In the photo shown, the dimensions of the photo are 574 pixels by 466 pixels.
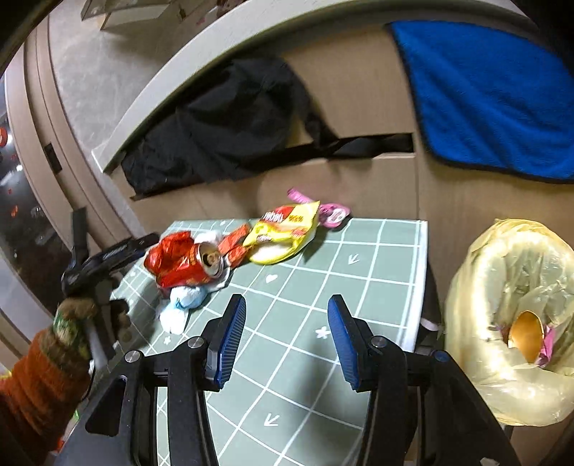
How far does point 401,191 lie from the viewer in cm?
24.9

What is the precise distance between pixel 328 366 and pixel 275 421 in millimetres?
71

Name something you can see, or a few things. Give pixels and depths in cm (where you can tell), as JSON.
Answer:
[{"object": "blue towel", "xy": [491, 97]}, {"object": "table", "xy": [358, 287], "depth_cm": 22.6}, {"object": "yellow bag", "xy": [509, 323]}, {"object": "gold-lined cup", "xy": [525, 335]}, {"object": "black bag", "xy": [229, 122], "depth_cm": 28.4}]

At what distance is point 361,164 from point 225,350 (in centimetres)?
25.8

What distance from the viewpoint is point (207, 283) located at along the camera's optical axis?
0.972 feet

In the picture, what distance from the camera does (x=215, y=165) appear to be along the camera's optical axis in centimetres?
32.5

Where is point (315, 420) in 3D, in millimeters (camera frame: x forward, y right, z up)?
(136, 24, -146)

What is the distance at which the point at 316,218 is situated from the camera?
0.278 metres

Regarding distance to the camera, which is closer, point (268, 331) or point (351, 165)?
point (268, 331)

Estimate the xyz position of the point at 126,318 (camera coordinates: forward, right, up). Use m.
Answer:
(0.246, -0.232, -0.110)

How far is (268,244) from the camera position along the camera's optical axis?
0.303m

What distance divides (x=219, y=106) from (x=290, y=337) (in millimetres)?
312

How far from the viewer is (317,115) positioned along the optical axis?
227 millimetres

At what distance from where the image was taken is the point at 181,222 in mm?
558

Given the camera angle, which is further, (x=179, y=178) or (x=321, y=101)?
(x=179, y=178)

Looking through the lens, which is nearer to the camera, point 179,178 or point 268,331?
point 268,331

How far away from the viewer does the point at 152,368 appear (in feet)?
0.205

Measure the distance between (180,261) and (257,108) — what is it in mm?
230
